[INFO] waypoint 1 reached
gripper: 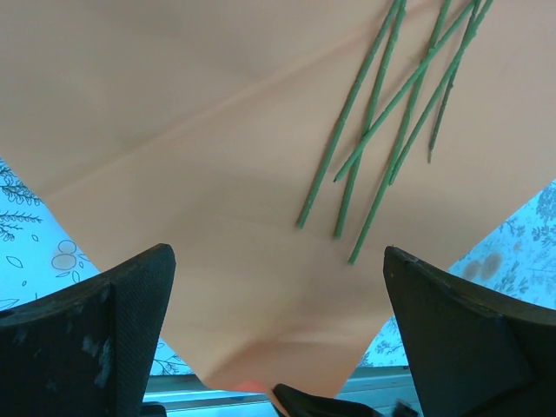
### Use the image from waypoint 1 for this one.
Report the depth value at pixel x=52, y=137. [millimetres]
186 millimetres

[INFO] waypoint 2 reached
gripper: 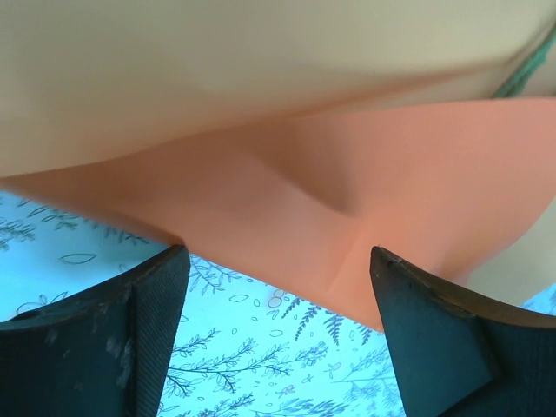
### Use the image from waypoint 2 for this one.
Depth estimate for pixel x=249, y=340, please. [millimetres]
202 millimetres

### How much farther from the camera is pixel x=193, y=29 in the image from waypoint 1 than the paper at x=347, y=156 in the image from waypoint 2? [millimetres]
32 millimetres

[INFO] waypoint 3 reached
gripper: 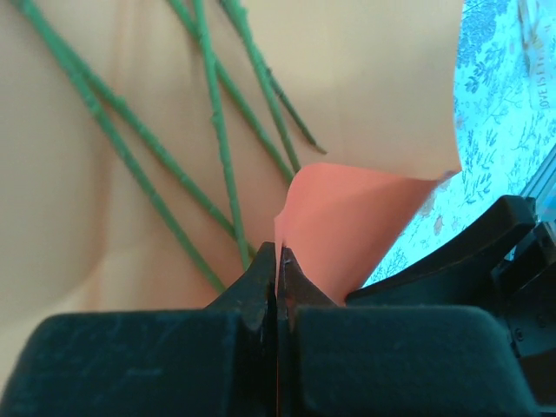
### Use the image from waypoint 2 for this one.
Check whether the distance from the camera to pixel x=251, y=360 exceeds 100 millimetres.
yes

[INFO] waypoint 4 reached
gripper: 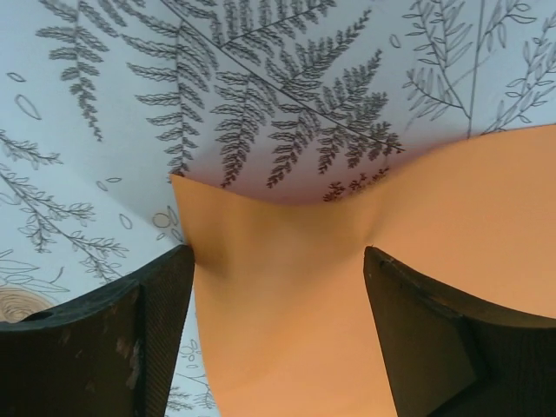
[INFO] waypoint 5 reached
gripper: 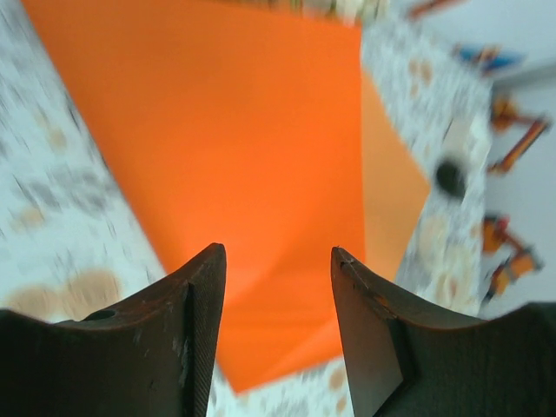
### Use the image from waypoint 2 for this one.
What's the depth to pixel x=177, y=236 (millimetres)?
148 millimetres

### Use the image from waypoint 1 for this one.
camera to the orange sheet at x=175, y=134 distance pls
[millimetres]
214 millimetres

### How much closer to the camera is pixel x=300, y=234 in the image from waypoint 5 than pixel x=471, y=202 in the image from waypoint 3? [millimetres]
64 millimetres

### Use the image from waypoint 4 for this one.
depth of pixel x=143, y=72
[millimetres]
106 millimetres

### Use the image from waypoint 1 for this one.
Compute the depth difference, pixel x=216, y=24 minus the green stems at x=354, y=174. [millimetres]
-81 millimetres

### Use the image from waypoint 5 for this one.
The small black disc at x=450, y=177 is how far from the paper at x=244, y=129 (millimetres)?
451 millimetres

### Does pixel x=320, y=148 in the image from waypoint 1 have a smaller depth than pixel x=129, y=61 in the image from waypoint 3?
no

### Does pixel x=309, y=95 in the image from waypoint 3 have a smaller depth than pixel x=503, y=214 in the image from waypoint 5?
yes

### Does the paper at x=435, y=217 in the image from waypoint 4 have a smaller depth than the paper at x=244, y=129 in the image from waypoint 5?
yes

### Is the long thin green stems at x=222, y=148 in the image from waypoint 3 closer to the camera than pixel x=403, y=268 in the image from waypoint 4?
no

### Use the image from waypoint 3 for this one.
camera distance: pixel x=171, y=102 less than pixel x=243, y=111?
yes

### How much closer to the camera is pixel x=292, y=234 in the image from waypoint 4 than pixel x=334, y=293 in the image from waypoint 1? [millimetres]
170 millimetres

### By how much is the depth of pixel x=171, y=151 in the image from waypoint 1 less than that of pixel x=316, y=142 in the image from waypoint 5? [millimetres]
103 millimetres

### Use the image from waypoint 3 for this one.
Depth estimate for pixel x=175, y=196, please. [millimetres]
164 millimetres

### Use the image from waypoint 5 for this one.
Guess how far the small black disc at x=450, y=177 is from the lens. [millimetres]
600 millimetres

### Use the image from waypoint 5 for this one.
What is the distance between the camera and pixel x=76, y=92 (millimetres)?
272 millimetres

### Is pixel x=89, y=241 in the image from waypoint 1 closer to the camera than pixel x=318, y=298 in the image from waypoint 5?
yes

